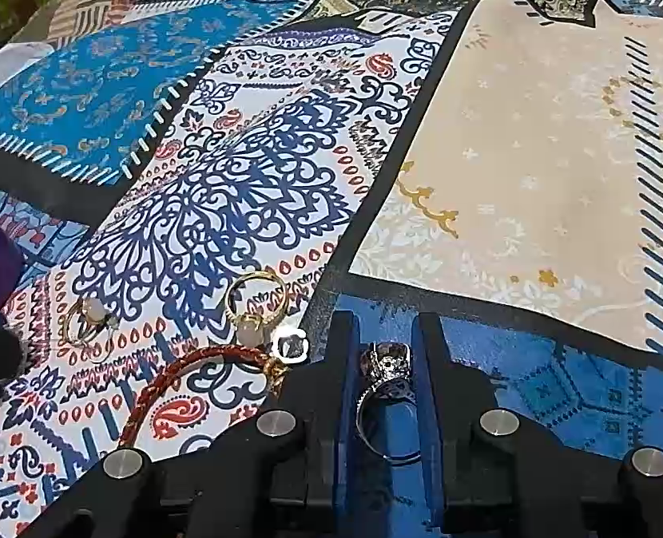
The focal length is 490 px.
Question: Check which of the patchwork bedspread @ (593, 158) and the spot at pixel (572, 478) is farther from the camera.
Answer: It's the patchwork bedspread @ (593, 158).

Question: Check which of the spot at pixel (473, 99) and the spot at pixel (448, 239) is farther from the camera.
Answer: It's the spot at pixel (473, 99).

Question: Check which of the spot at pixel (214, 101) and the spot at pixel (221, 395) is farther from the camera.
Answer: It's the spot at pixel (214, 101).

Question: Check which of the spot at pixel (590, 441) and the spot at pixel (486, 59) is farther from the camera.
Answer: It's the spot at pixel (486, 59).

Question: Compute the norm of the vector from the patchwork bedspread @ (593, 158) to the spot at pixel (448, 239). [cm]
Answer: Somewhere around 8 cm.

